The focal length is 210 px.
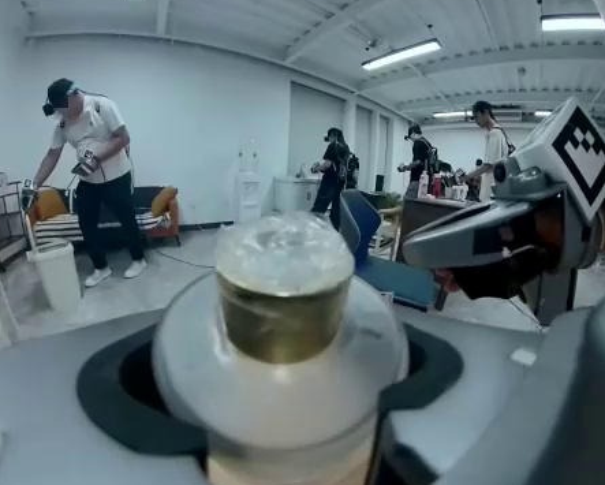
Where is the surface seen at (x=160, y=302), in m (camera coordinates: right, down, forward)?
(-0.956, 0.451, 1.224)

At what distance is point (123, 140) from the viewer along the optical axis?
93.9 cm

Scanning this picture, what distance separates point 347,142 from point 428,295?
416.5cm

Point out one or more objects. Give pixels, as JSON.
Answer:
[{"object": "small container", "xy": [284, 298]}]

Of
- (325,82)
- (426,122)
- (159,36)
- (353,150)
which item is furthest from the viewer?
(426,122)

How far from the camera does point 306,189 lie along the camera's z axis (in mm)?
3177

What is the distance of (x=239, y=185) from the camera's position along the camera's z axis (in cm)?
249.5

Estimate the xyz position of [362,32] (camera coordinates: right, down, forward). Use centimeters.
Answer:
(94.0, -281.5, 190.6)

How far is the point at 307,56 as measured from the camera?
8.675 feet

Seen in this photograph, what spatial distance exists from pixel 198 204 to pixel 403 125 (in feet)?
19.081

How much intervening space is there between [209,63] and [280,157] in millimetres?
1880

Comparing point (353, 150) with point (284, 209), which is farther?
point (353, 150)

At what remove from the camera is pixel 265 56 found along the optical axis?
7.589 feet

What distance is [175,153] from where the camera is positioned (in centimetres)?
227.9

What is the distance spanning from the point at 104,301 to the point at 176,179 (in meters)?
1.912

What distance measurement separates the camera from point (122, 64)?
4.572 ft

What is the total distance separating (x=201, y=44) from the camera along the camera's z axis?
1863 millimetres
